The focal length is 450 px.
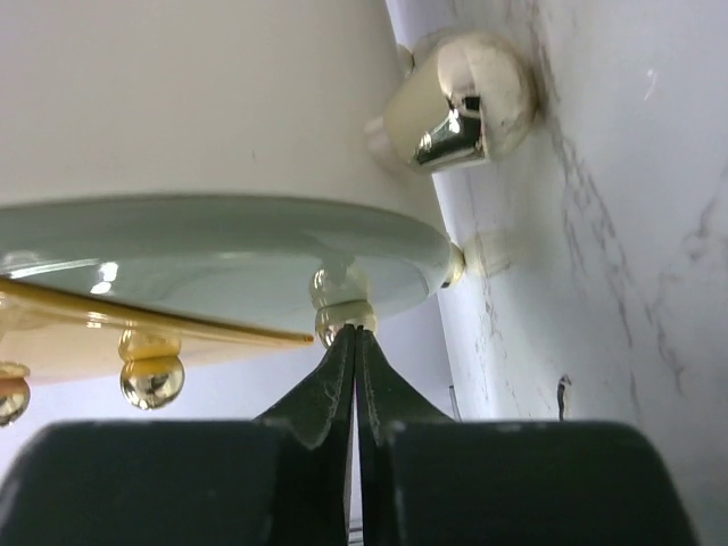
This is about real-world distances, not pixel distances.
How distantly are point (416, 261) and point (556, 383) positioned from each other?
50 mm

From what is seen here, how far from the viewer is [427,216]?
107 mm

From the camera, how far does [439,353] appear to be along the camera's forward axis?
628 millimetres

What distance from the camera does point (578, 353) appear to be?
96 millimetres

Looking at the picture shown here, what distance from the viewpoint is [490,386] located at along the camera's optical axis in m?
0.242

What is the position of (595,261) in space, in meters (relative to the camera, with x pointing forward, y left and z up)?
(0.078, -0.041, 0.002)

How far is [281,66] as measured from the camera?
0.280 feet

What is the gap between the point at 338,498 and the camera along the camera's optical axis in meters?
0.055

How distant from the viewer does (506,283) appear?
0.151 metres

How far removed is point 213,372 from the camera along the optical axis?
62.7 centimetres

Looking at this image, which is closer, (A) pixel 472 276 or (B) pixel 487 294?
(B) pixel 487 294

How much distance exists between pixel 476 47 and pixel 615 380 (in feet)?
0.211

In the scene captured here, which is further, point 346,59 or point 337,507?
point 346,59

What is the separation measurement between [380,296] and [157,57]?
3.50 inches

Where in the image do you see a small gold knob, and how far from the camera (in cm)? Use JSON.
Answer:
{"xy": [339, 322], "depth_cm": 14.2}

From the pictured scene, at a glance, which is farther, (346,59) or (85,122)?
(346,59)

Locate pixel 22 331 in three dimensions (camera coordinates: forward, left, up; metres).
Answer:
(0.108, 0.083, -0.014)

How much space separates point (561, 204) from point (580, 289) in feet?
0.057
